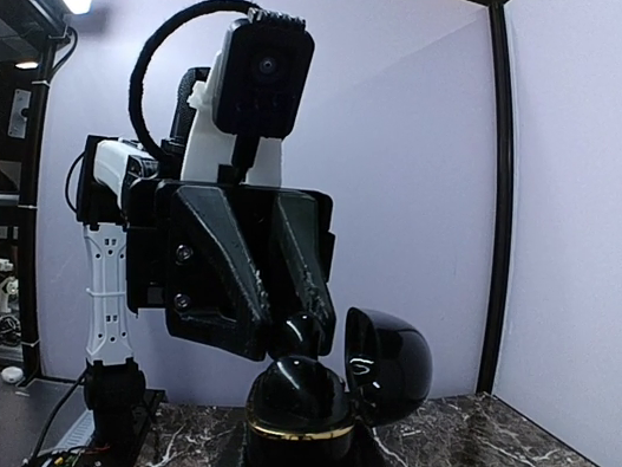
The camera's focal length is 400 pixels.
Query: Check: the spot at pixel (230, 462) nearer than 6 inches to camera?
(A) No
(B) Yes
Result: B
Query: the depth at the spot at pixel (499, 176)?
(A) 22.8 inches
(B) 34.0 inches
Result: B
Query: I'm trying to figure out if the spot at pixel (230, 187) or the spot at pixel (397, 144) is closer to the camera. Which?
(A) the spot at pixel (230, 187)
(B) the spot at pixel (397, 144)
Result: A
